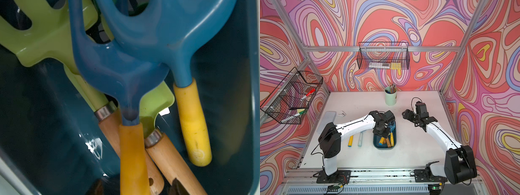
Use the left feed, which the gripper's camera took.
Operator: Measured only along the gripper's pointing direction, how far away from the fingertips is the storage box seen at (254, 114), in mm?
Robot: Approx. 19 mm.
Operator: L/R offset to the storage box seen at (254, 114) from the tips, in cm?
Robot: It comes to 8 cm to the right.
